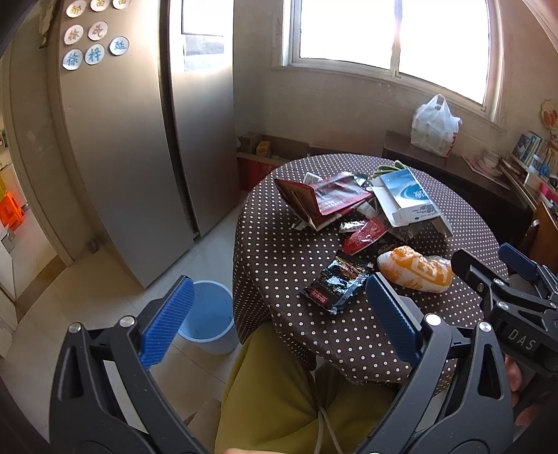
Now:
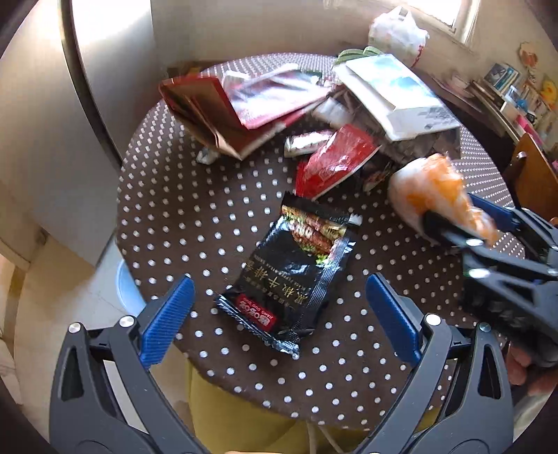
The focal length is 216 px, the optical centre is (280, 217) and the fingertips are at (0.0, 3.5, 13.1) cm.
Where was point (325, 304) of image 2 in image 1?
[351, 300]
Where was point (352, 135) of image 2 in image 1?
[375, 224]
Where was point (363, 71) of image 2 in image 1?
[389, 182]
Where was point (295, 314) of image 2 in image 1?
[336, 299]
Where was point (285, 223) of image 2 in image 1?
[336, 262]
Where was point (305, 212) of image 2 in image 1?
[346, 260]
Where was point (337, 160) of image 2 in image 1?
[365, 236]
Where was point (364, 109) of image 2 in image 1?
[382, 209]
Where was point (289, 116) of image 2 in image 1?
[343, 210]
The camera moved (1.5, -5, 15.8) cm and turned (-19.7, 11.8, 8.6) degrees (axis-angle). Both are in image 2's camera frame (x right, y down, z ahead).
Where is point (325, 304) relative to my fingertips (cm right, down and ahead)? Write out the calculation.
In image 1: (351, 300)
Lens distortion: too large to triangulate
Estimated depth ≈ 11.9 cm
Right of the camera ≈ 2.7 cm
Down from the camera ≈ 5.2 cm
From the fingertips = (right, down, depth) - fingertips = (2.7, 5.2, 11.9) - (0.0, 3.5, 13.1) = (2.7, 1.7, -1.2) cm
Between the fingers? maybe
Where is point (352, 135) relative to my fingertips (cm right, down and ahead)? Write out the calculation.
In image 1: (375, 224)
Lens distortion: too large to triangulate
Estimated depth ≈ 15.6 cm
Right of the camera ≈ 5.7 cm
Down from the camera ≈ -6.5 cm
From the fingertips = (right, down, depth) - fingertips = (5.7, -6.5, 15.6) - (0.0, 3.5, 13.1) = (5.7, -10.0, 2.5) cm
Between the fingers? no
